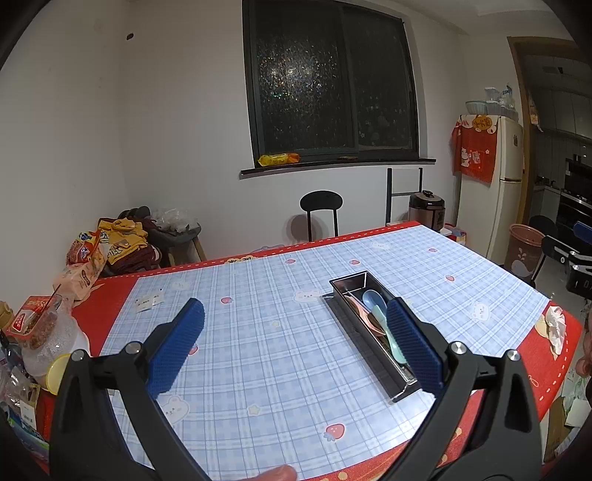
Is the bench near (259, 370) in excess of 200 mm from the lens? Yes.
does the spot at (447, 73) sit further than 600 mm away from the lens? Yes.
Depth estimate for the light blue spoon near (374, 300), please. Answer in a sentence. The image puts the light blue spoon near (374, 300) at a depth of 447 mm.
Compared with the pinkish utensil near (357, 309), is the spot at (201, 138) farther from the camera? Yes.
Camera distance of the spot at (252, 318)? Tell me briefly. The camera depth at the spot at (252, 318) is 449 mm.
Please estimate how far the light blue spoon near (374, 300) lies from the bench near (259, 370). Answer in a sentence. The straight-line distance between the light blue spoon near (374, 300) and the bench near (259, 370) is 269 mm.
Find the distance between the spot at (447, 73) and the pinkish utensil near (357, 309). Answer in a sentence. The segment joining the spot at (447, 73) and the pinkish utensil near (357, 309) has a length of 2303 mm.
